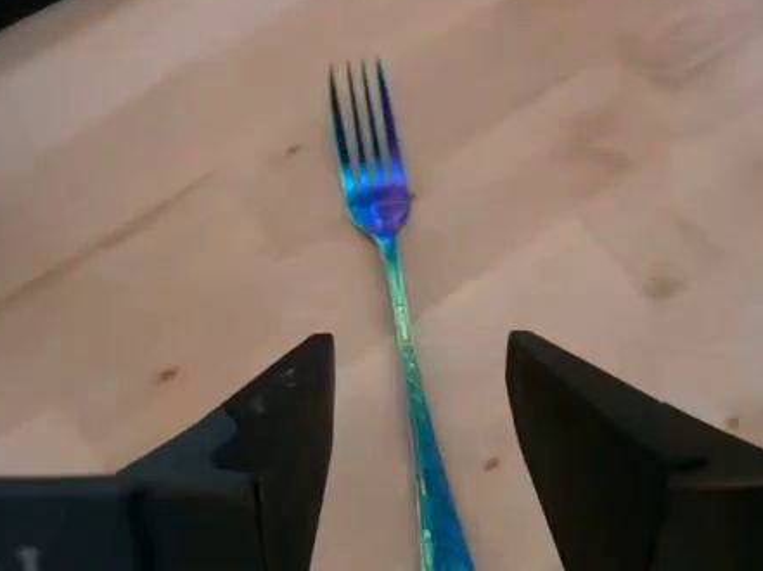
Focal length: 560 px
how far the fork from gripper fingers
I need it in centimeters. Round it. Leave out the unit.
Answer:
13
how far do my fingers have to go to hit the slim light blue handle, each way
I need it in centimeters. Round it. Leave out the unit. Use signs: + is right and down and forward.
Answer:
[1, 9, 5]
